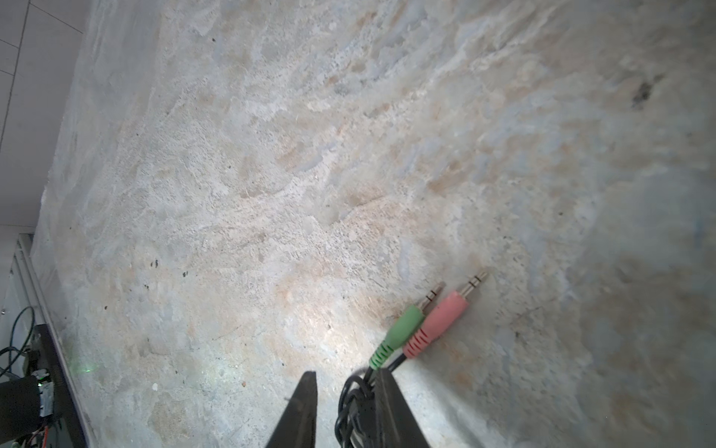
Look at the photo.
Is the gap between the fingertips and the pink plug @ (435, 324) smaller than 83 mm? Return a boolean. True
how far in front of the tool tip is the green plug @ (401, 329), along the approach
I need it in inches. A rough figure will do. 1 in or so.
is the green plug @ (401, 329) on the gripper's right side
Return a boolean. True
